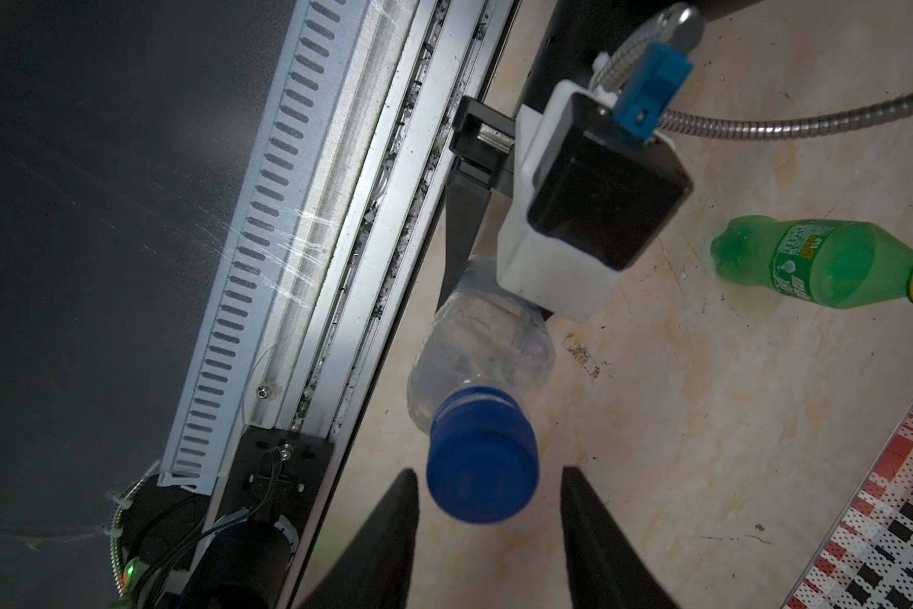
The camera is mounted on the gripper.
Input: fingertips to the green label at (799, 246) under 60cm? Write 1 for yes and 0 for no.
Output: 1
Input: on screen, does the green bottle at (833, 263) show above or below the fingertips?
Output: The green bottle at (833, 263) appears above the fingertips in the picture.
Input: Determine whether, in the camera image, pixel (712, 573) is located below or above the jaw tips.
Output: Pixel (712, 573) appears below the jaw tips in the camera image.
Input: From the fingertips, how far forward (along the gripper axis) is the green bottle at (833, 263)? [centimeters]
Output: Roughly 17.0cm.
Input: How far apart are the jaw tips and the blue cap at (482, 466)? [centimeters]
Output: approx 1.1cm
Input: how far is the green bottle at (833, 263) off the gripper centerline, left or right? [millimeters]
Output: My estimate is 246mm to the right.
